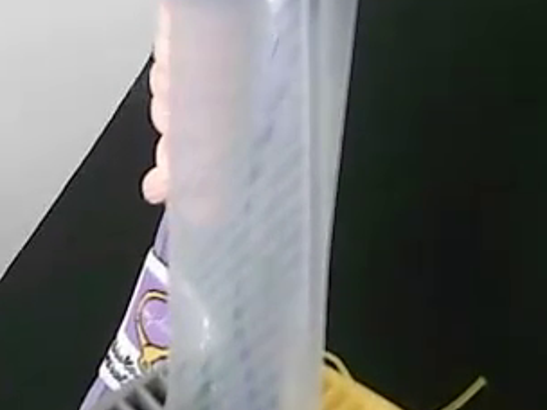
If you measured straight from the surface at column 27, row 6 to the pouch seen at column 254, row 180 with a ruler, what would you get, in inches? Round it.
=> 43 inches
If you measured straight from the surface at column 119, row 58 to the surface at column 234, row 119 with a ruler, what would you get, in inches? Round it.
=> 41 inches
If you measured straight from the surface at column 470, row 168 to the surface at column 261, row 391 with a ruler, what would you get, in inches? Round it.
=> 12 inches
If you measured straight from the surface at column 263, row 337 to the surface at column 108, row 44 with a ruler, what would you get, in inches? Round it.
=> 41 inches
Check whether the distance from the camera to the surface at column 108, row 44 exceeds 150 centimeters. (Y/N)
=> N
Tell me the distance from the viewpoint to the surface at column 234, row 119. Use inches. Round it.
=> 5 inches
